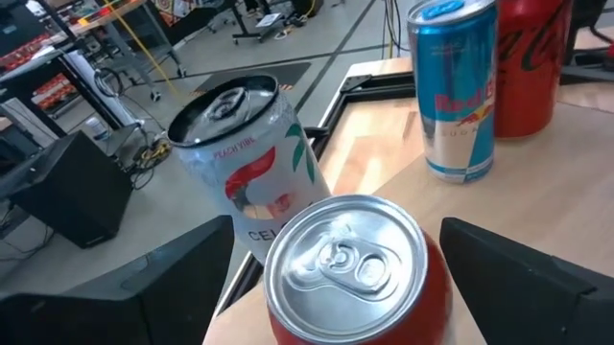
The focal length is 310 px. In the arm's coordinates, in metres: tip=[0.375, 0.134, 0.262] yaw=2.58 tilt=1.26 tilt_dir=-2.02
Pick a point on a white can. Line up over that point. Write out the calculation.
White can: at (244, 168)
Where the gripper would land: (338, 229)
Error right in the image ≈ -0.031 m
Error up in the image ≈ 0.024 m
Image right, in the arm's axes = (cos(yaw), sin(yaw)) = (cos(2.58), sin(2.58)) = (-0.846, 0.533)
Image up, in the arm's axes = (-sin(yaw), cos(yaw)) = (-0.533, -0.846)
Move = error right × image right + error up × image up = -0.031 × (-0.846, 0.533) + 0.024 × (-0.533, -0.846) = (0.013, -0.037) m
Target = tip + move = (0.375, 0.134) + (0.013, -0.037) = (0.388, 0.097) m
Distance to move = √(0.013² + (-0.037)²) = 0.039 m
Lined up before moving (within 0.02 m)? 0.039 ≥ 0.02, so no
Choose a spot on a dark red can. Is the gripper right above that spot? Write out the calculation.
Dark red can: at (527, 57)
Where the gripper would land: (338, 229)
Error right in the image ≈ 0.137 m
Error up in the image ≈ 0.144 m
Image right, in the arm's axes = (cos(yaw), sin(yaw)) = (cos(2.58), sin(2.58)) = (-0.846, 0.533)
Image up, in the arm's axes = (-sin(yaw), cos(yaw)) = (-0.533, -0.846)
Move = error right × image right + error up × image up = 0.137 × (-0.846, 0.533) + 0.144 × (-0.533, -0.846) = (-0.193, -0.049) m
Target = tip + move = (0.375, 0.134) + (-0.193, -0.049) = (0.182, 0.085) m
Distance to move = √((-0.193)² + (-0.049)²) = 0.199 m
Lined up (within 0.02 m)? 0.199 ≥ 0.02, so no
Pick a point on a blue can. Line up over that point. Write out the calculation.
Blue can: at (457, 86)
Where the gripper would land: (338, 229)
Error right in the image ≈ 0.080 m
Error up in the image ≈ 0.115 m
Image right, in the arm's axes = (cos(yaw), sin(yaw)) = (cos(2.58), sin(2.58)) = (-0.846, 0.533)
Image up, in the arm's axes = (-sin(yaw), cos(yaw)) = (-0.533, -0.846)
Move = error right × image right + error up × image up = 0.080 × (-0.846, 0.533) + 0.115 × (-0.533, -0.846) = (-0.129, -0.055) m
Target = tip + move = (0.375, 0.134) + (-0.129, -0.055) = (0.246, 0.079) m
Distance to move = √((-0.129)² + (-0.055)²) = 0.140 m
Lined up before moving (within 0.02 m)? 0.140 ≥ 0.02, so no
